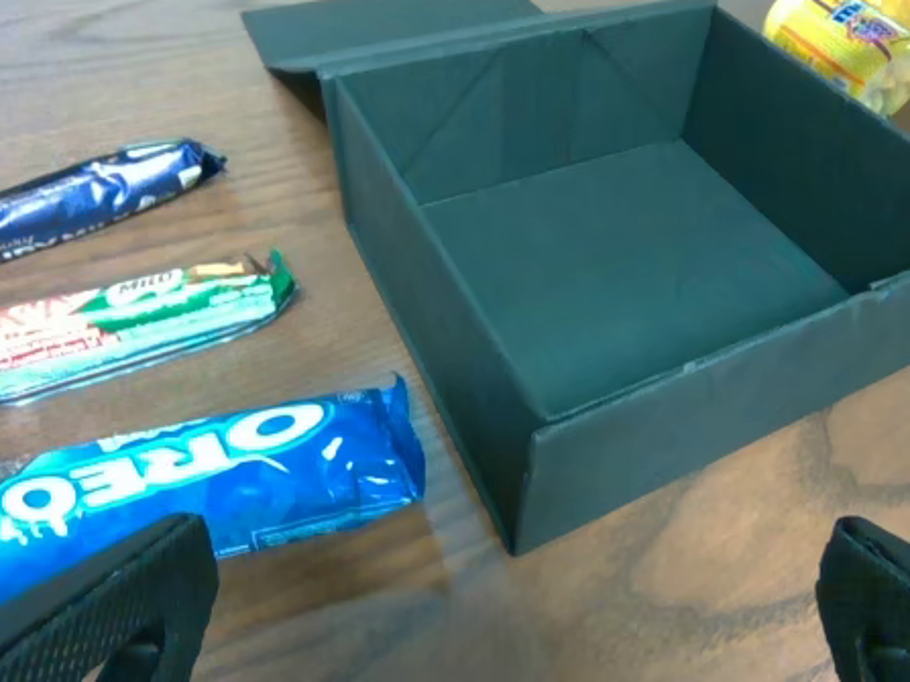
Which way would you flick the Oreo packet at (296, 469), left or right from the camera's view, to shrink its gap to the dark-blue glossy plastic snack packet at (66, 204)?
left

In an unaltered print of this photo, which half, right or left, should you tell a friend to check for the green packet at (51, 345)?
left

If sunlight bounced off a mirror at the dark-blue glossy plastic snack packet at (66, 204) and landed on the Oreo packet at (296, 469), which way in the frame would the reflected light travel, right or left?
right

